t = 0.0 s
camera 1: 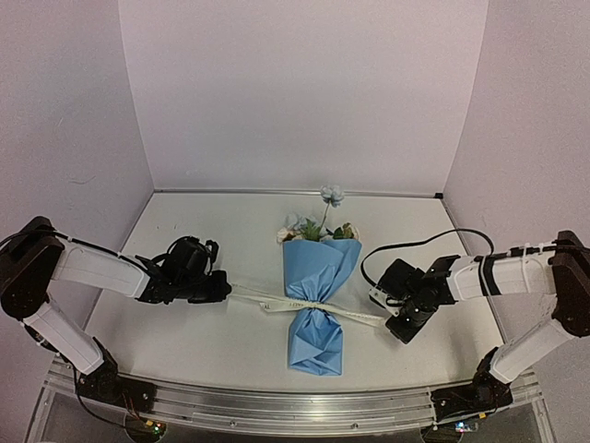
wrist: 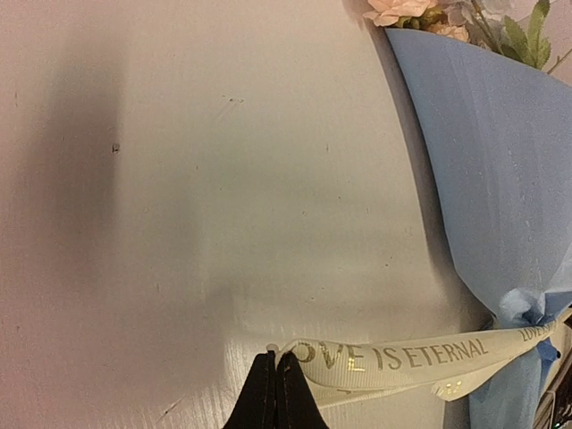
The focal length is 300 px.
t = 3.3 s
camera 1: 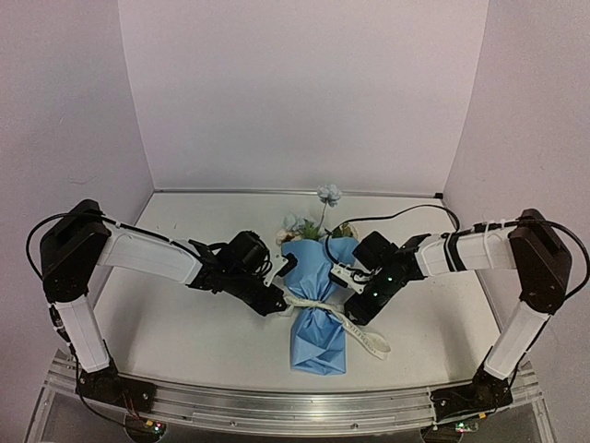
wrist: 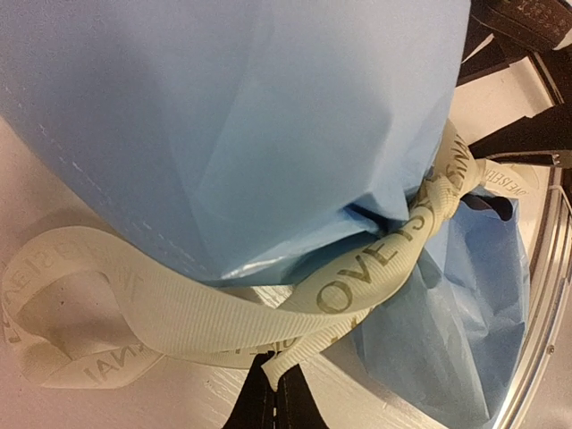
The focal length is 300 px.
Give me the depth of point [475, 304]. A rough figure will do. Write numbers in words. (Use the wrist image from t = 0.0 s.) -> twenty-one centimetres
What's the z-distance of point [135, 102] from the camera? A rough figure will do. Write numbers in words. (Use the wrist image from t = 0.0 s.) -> thirteen centimetres
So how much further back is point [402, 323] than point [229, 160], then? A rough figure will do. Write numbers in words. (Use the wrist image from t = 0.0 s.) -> three centimetres
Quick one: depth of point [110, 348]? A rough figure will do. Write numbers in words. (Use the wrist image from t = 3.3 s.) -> eleven centimetres
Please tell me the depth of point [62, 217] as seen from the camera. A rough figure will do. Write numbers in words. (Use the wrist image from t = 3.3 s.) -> eleven centimetres
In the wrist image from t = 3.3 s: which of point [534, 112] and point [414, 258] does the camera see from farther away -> point [534, 112]
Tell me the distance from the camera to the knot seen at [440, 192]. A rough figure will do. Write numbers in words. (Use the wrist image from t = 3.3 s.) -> nine centimetres
